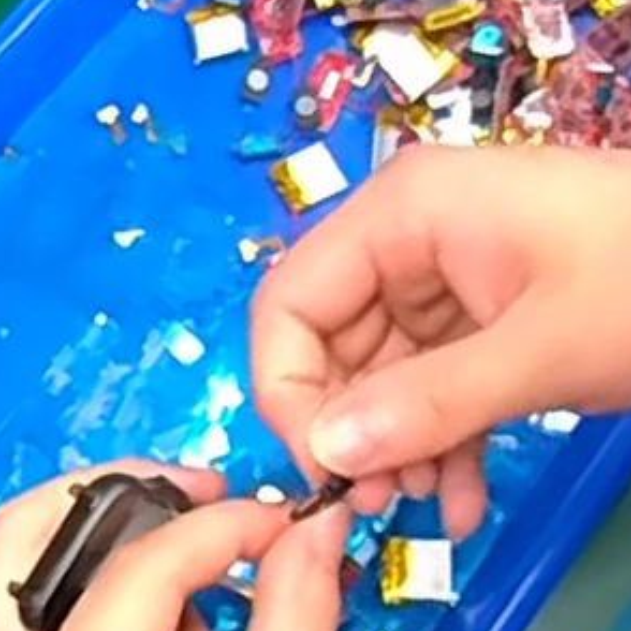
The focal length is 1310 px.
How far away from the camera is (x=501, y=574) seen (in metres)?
0.402

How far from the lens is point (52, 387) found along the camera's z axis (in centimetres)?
41.9

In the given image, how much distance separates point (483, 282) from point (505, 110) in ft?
0.555

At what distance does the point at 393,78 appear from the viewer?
1.453ft

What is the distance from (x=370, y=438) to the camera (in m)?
0.276

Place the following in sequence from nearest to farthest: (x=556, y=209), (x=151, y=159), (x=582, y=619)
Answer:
(x=556, y=209) → (x=582, y=619) → (x=151, y=159)

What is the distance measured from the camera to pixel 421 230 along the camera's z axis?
278mm

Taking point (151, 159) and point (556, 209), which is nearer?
point (556, 209)

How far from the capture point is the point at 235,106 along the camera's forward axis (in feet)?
1.480

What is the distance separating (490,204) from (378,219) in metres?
0.024

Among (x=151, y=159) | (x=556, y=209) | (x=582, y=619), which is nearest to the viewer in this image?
(x=556, y=209)

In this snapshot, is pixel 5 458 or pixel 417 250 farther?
pixel 5 458

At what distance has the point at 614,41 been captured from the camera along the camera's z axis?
1.449ft

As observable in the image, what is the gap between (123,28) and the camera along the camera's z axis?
0.463 m

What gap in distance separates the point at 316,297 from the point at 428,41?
177mm

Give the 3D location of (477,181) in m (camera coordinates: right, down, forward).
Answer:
(0.034, -0.028, 0.274)

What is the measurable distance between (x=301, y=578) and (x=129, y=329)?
0.162m

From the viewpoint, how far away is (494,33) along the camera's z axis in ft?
1.442

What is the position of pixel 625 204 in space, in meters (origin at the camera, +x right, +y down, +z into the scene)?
(0.065, -0.023, 0.277)

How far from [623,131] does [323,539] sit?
0.205 meters

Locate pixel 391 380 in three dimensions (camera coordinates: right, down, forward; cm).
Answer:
(1.6, 1.4, 28.2)

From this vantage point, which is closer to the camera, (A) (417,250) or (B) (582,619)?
(A) (417,250)

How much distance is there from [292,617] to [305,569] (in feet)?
0.034
